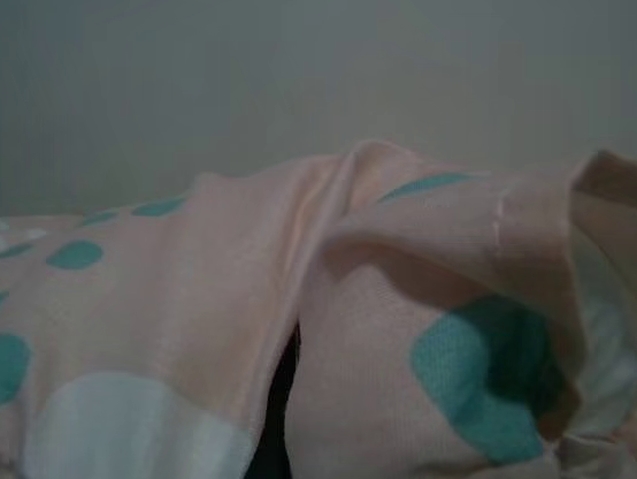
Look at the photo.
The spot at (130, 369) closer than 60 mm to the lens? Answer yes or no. No.
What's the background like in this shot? It's a plain, dim grey surface that looks like a wall.
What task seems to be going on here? Unclear, maybe handling fabric
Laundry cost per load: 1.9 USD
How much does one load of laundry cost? 1.9 USD
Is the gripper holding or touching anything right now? I can't tell, since no gripper fingers are clearly visible in the frame.
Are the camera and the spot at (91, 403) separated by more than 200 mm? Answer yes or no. No.
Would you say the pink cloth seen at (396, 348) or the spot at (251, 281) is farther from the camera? spot at (251, 281)
